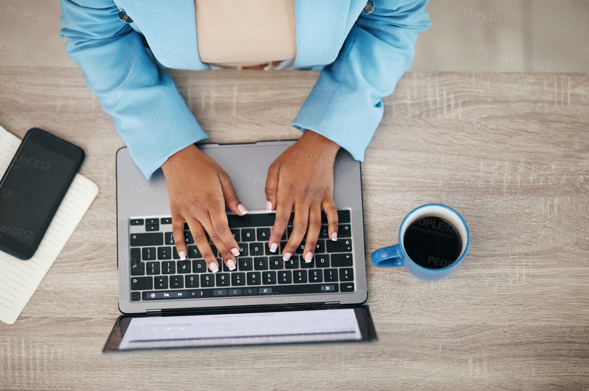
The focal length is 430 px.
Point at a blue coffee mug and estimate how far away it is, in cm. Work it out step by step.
Pixel: (401, 254)
Opposite edges: (378, 266), (463, 220)
Size in pixels = sqrt((463 - 378)^2 + (266 - 220)^2) = 97 px
True size: about 10.9 cm
Distance = focal length * true size / size in pixels = 430 * 10.9 / 97 = 48.3 cm
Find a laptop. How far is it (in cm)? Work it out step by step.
Pixel: (257, 274)
Opposite edges: (117, 262), (363, 267)
Size in pixels = sqrt((363 - 117)^2 + (267 - 262)^2) = 246 px
True size: about 30.2 cm
Distance = focal length * true size / size in pixels = 430 * 30.2 / 246 = 52.8 cm
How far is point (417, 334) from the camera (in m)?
0.532
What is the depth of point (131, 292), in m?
0.533
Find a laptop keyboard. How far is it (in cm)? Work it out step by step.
Pixel: (251, 261)
Opposite edges: (131, 262), (351, 261)
Size in pixels = sqrt((351 - 131)^2 + (262 - 261)^2) = 220 px
True size: about 27.3 cm
Distance = focal length * true size / size in pixels = 430 * 27.3 / 220 = 53.4 cm
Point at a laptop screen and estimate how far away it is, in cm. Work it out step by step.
Pixel: (239, 328)
Opposite edges: (109, 338), (371, 324)
Size in pixels = sqrt((371 - 109)^2 + (338 - 324)^2) = 262 px
True size: about 29.9 cm
Distance = focal length * true size / size in pixels = 430 * 29.9 / 262 = 49.1 cm
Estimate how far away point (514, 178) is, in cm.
55.7
